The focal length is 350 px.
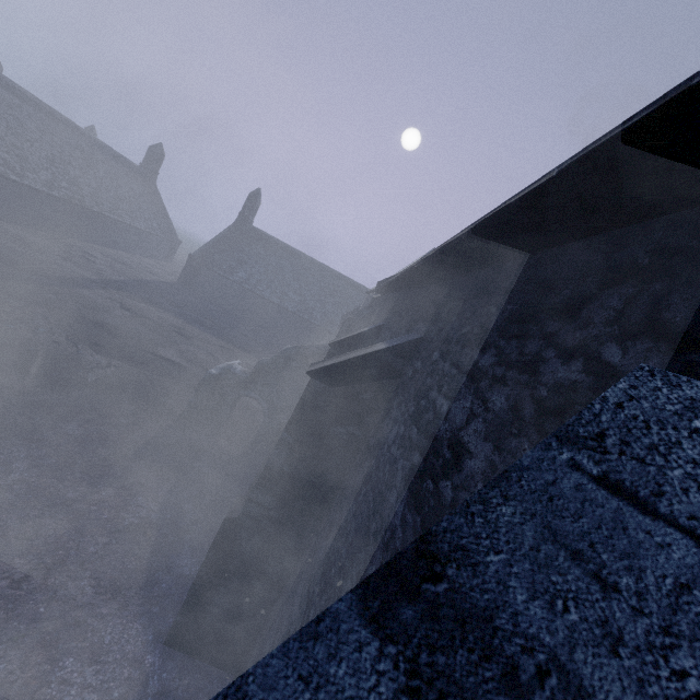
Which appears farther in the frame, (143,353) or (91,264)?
(91,264)

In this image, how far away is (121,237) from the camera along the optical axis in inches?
1441

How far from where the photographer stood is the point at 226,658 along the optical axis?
17.6 feet

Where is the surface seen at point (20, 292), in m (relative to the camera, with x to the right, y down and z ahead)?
(-13.78, -2.40, 14.62)

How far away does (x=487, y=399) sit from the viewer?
235cm

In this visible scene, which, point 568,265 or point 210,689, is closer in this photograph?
point 568,265

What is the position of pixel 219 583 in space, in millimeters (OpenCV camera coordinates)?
(-1949, 3482, 5219)

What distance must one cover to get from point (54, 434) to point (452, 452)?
9.66 m

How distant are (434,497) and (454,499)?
0.84 feet

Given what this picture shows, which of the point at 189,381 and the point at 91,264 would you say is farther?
the point at 91,264

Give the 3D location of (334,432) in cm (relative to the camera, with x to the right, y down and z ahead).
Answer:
(-22, 116, 492)

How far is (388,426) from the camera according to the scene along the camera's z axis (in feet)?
13.8

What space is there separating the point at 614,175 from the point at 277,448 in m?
4.61

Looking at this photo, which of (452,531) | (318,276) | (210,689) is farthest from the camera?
(318,276)

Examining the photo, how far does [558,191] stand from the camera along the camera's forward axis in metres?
1.75

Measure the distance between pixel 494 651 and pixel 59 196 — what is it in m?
37.6

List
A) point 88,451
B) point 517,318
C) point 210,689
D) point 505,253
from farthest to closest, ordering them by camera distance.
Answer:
1. point 88,451
2. point 210,689
3. point 505,253
4. point 517,318

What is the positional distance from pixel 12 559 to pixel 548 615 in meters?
7.90

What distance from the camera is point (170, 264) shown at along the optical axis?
4609 centimetres

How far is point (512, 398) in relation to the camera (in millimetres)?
2080

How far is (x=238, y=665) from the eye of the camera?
5.39 meters

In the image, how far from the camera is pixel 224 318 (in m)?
30.6

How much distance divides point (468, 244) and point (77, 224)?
3828 centimetres
